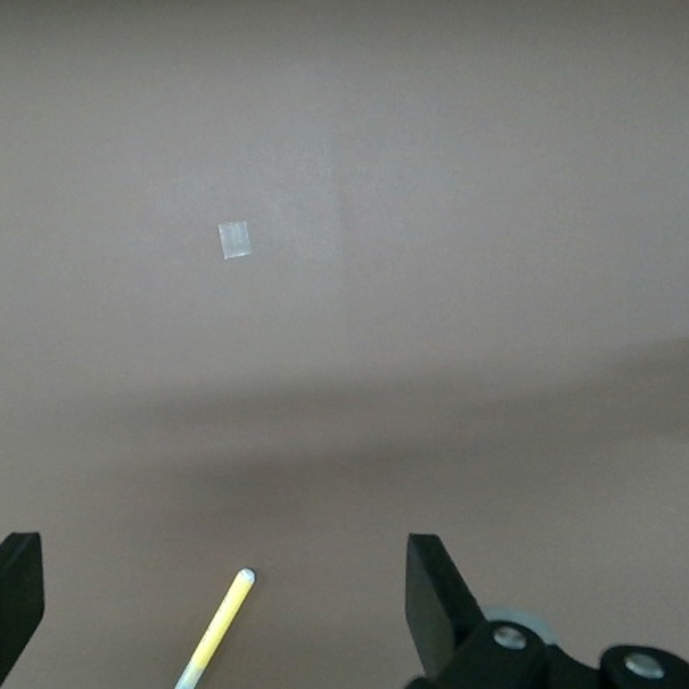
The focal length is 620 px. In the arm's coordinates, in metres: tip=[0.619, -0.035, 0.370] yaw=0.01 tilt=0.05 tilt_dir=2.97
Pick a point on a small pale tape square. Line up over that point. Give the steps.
Small pale tape square: at (237, 241)
Where the gripper would land: (276, 351)
Gap right in the picture ≈ -0.031 m
Gap up in the picture ≈ 0.096 m
Picture right, in the arm's axes = (cos(yaw), sin(yaw)) = (cos(0.01), sin(0.01)) = (1.000, 0.010)
Picture up, in the arm's axes = (-sin(yaw), cos(yaw)) = (-0.010, 1.000)
Move = gap right × picture right + gap up × picture up = -0.031 × (1.000, 0.010) + 0.096 × (-0.010, 1.000) = (-0.032, 0.096) m
Target = tip + move = (0.619, -0.035) + (-0.032, 0.096) = (0.587, 0.061) m
Length of the move = √((-0.032)² + 0.096²) = 0.101 m
Already lined up (within 0.02 m)? 0.101 ≥ 0.02, so no
